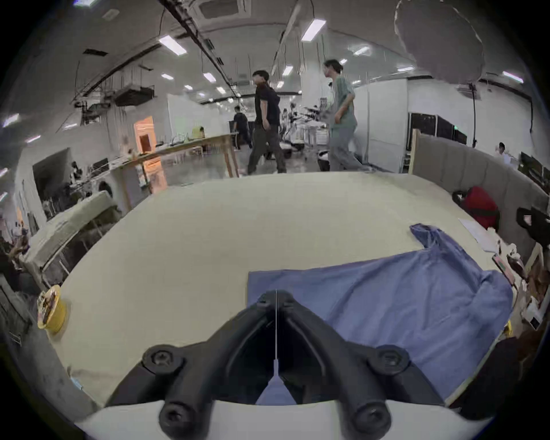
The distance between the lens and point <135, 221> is 55.3 centimetres.
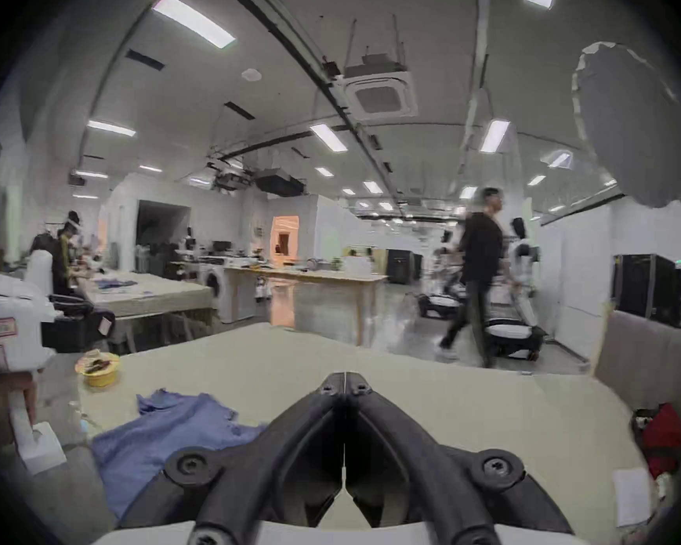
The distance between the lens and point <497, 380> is 72.1 centimetres.
